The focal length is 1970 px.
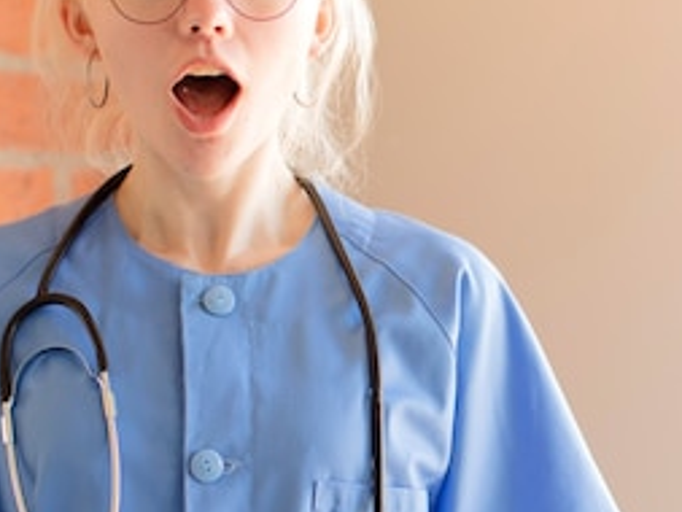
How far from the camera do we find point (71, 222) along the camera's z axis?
1.43 meters

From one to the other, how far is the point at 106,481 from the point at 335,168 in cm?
37

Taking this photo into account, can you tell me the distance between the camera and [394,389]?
1365 millimetres

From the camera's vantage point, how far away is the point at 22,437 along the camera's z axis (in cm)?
134

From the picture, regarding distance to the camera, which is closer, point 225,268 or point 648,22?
point 225,268

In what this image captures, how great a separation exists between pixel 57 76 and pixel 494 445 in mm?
426

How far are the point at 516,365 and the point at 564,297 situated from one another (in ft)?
1.57

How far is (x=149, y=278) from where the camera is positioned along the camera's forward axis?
1.38m

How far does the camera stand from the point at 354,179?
2.22 metres

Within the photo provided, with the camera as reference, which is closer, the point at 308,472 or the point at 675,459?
the point at 308,472

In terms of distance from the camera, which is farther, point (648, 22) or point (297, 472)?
point (648, 22)

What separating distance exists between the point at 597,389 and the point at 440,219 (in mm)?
311

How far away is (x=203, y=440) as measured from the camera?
1.33m

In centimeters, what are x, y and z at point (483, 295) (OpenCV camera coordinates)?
(10, 3, 142)

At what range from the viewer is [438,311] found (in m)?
1.39

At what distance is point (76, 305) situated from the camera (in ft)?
4.42

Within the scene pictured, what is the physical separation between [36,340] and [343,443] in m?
0.22

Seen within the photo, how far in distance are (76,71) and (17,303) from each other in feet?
0.75

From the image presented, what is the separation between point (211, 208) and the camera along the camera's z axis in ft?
4.56

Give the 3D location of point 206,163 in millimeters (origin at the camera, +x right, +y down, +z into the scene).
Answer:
(-90, -62, 1322)

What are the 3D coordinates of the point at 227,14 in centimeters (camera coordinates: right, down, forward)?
(-8, -16, 131)
